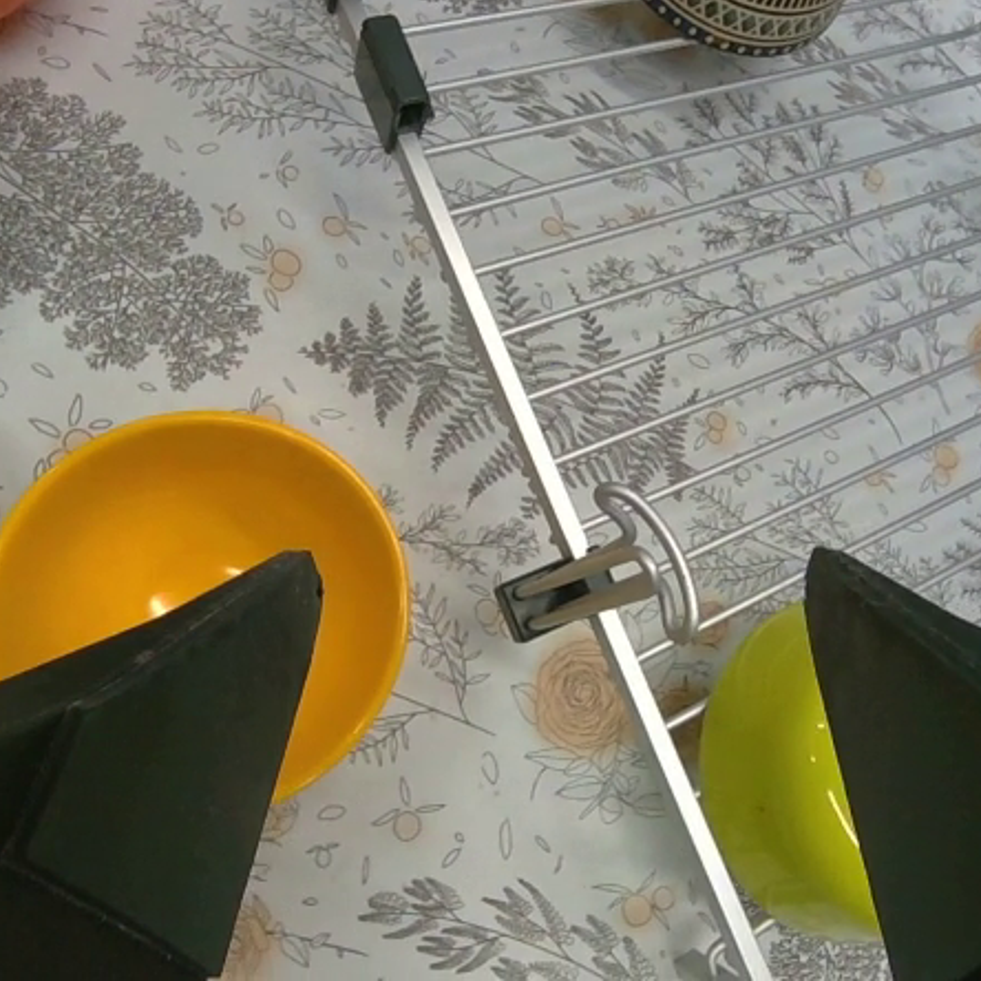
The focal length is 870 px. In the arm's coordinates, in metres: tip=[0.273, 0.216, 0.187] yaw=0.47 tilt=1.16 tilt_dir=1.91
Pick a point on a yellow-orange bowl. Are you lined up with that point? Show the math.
Yellow-orange bowl: pixel (173, 504)
Spot straight below the gripper: (425, 639)
Gap right in the picture ≈ -0.083 m
Gap up in the picture ≈ 0.035 m
Picture right, in the arm's axes = (cos(yaw), sin(yaw)) = (cos(0.47), sin(0.47)) = (0.892, 0.453)
Picture up, in the arm's axes = (-sin(yaw), cos(yaw)) = (-0.453, 0.892)
Move = gap right · picture right + gap up · picture up = -0.083 · (0.892, 0.453) + 0.035 · (-0.453, 0.892) = (-0.090, -0.006) m
Goal = tip + move = (0.273, 0.216) + (-0.090, -0.006) = (0.183, 0.210) m
Length of the move = √((-0.090)² + (-0.006)²) = 0.090 m
Lined up (within 0.02 m)? 0.090 ≥ 0.02, so no
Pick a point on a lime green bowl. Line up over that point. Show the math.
Lime green bowl: pixel (772, 781)
Spot straight below the gripper: (425, 639)
Gap right in the picture ≈ 0.091 m
Gap up in the picture ≈ -0.043 m
Picture right, in the arm's axes = (cos(yaw), sin(yaw)) = (cos(0.47), sin(0.47)) = (0.892, 0.453)
Picture up, in the arm's axes = (-sin(yaw), cos(yaw)) = (-0.453, 0.892)
Move = gap right · picture right + gap up · picture up = 0.091 · (0.892, 0.453) + (-0.043) · (-0.453, 0.892) = (0.101, 0.003) m
Goal = tip + move = (0.273, 0.216) + (0.101, 0.003) = (0.374, 0.219) m
Length of the move = √(0.101² + 0.003²) = 0.101 m
Lined up to begin with (within 0.02 m)? 0.101 ≥ 0.02, so no
